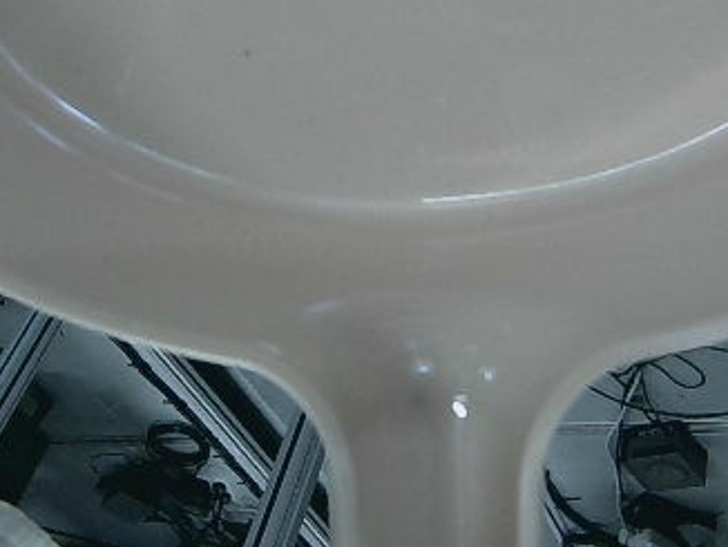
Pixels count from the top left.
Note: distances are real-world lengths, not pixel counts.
The estimated distance from the point at [559, 311] to the point at [65, 248] is 7.7 centimetres.
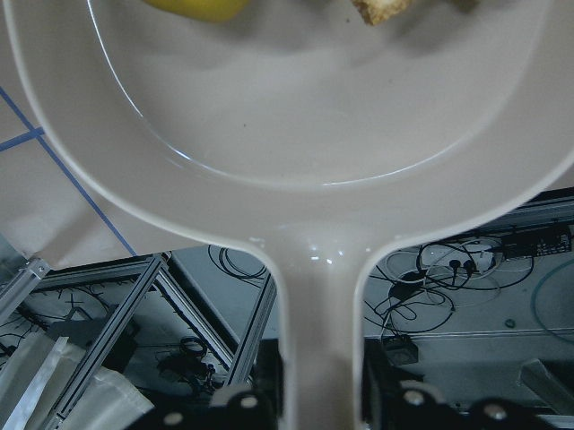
The estimated distance from the point at [387, 163] to the point at [328, 260] is 6.8 centimetres.
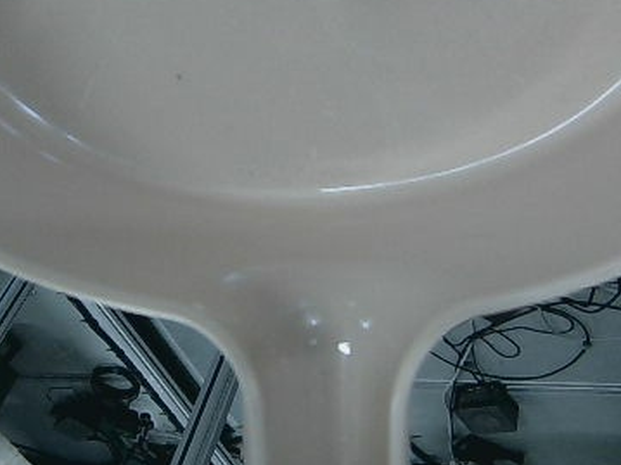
The estimated distance from the point at [106, 25] to the point at [210, 12] is 2.6 centimetres.
